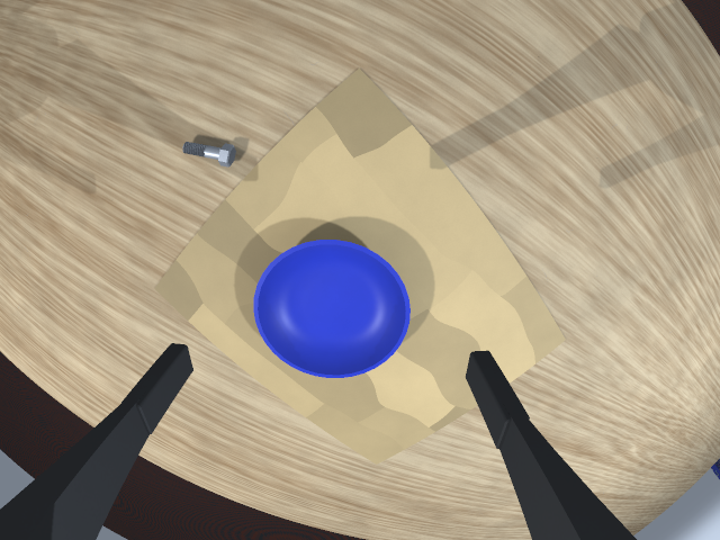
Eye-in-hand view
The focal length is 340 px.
**At what distance from the camera does the bowl @ x=332, y=308 appear in inches?**
9.1in

**At what distance from the camera does the bolt @ x=212, y=152 appear in inches?**
7.3in

**At what distance from the camera does point x=635, y=219 appear in inches?**
8.3in

